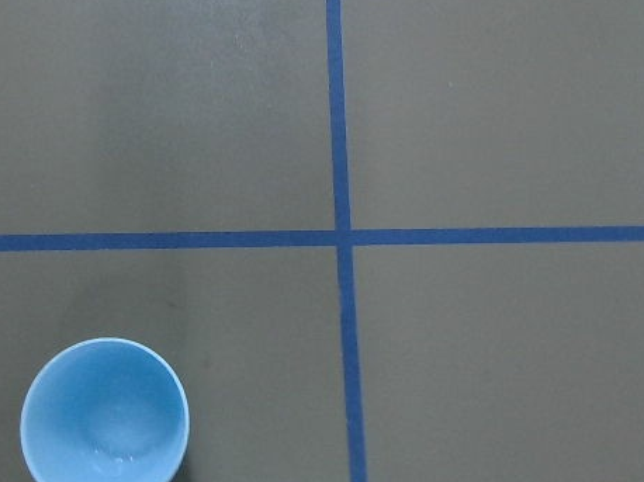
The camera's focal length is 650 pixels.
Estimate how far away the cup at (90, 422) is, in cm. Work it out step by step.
Actual size ≈ 8.1 cm
Edge pixels: (21, 422), (189, 422)
Size in pixels = 189 - 21 = 168 px
Distance = focal length × actual size / size in pixels = 650 × 8.1 / 168 = 31.3 cm
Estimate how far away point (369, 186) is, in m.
0.38
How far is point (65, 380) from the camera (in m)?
0.32
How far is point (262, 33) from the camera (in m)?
0.41
